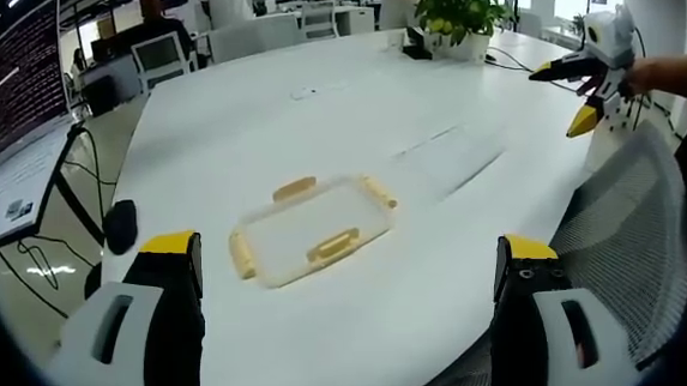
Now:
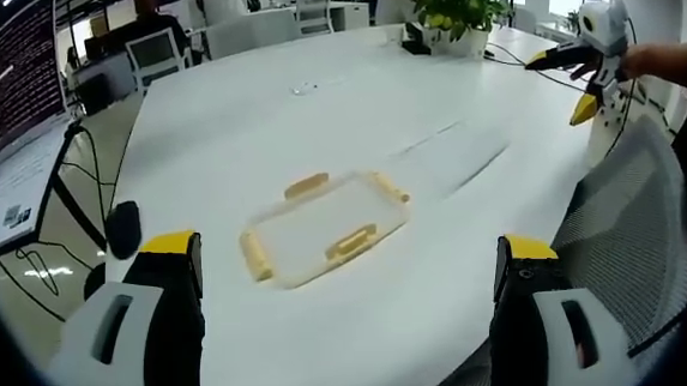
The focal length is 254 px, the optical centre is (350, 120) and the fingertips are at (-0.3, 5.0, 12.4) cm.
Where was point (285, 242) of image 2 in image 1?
[271, 242]
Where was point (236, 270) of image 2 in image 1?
[224, 268]
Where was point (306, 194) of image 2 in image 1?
[294, 197]
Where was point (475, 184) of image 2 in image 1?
[468, 188]
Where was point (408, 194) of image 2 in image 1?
[395, 200]
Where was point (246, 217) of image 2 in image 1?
[238, 218]
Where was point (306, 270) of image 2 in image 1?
[290, 270]
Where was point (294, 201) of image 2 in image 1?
[282, 204]
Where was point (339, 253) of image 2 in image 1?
[320, 256]
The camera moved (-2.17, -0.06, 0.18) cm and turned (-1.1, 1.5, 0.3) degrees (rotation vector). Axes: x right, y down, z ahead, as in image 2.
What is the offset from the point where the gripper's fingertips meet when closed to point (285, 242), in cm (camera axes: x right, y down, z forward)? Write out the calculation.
In image 1: (271, 242)
Lens distortion: too large to triangulate
Depth ≈ 25.7 cm
Right of the camera ≈ -7.4 cm
Down from the camera ≈ 13.8 cm
From the fingertips = (right, down, depth) - fingertips = (-7.4, 13.8, 25.7) - (-0.3, 5.0, 12.4) = (-7.1, 8.8, 13.3) cm
Between the fingers? no
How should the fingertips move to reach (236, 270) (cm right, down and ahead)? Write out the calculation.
In image 1: (224, 268)
Lens distortion: too large to triangulate
Depth ≈ 22.0 cm
Right of the camera ≈ -12.3 cm
Down from the camera ≈ 16.3 cm
From the fingertips = (right, down, depth) - fingertips = (-12.3, 16.3, 22.0) - (-0.3, 5.0, 12.4) = (-12.0, 11.3, 9.6) cm
Between the fingers? no
